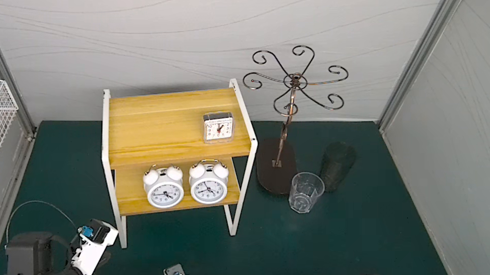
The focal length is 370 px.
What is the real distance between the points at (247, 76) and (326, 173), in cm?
36.3
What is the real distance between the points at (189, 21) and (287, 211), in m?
0.584
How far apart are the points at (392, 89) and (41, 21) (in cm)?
105.7
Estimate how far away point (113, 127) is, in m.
0.779
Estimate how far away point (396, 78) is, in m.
1.145
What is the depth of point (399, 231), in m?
1.006
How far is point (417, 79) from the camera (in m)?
1.112
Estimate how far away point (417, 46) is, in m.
1.052
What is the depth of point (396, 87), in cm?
115.7
